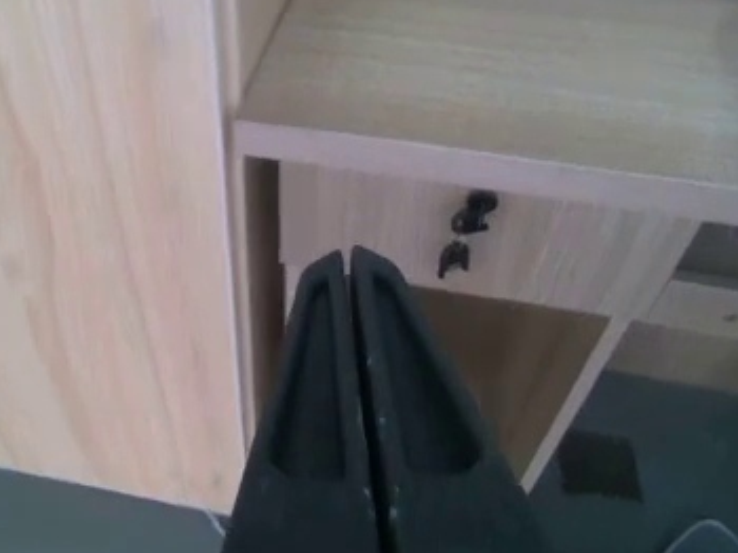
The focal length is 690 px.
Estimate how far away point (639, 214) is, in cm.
48.3
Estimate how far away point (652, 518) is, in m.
1.073
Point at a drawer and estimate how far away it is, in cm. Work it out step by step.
Position in the image: (566, 256)
Edge pixels: (281, 214), (671, 270)
Span in the image = √((671 − 281)² + (270 − 214)²) = 394 px
Actual span ≈ 29.9 cm
Depth = focal length × actual span ÷ span in the image = 690 × 29.9 ÷ 394 = 52.4 cm
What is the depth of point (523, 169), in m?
0.459
